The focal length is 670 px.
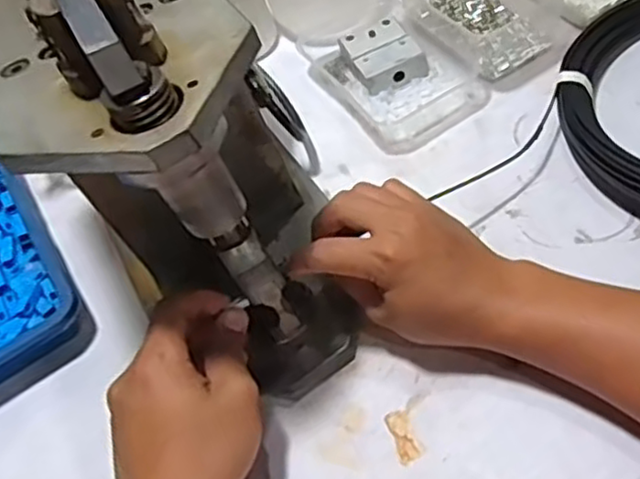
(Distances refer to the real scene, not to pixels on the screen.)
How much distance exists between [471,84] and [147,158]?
0.360 metres

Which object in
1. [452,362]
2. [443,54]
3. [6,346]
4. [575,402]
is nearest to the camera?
[575,402]

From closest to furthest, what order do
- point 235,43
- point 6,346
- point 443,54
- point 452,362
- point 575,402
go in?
point 235,43 → point 575,402 → point 452,362 → point 6,346 → point 443,54

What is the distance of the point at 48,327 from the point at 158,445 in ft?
0.627

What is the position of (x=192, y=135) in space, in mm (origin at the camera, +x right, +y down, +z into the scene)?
(-57, -50, 332)

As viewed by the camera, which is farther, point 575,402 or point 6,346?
point 6,346

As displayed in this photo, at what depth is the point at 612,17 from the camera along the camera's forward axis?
1.831 ft

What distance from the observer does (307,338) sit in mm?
488

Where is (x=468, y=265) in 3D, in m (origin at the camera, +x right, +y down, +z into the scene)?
(0.092, 0.016, 0.412)

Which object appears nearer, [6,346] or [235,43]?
[235,43]

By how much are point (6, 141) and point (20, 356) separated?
23.3 cm

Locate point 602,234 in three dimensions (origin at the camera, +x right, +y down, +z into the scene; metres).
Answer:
(0.211, -0.001, 0.474)

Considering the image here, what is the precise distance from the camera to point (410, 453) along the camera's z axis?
433 mm

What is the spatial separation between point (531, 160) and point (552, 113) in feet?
0.157

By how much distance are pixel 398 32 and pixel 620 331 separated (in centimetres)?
38.1

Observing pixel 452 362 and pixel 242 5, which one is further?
pixel 242 5

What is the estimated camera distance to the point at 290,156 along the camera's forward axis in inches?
23.54

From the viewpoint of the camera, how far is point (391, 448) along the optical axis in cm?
43.9

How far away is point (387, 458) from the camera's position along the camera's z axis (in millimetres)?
436

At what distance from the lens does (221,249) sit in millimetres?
419

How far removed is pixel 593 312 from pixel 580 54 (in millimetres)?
271

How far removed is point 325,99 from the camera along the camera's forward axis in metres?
0.652

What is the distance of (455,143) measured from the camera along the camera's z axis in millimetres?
571
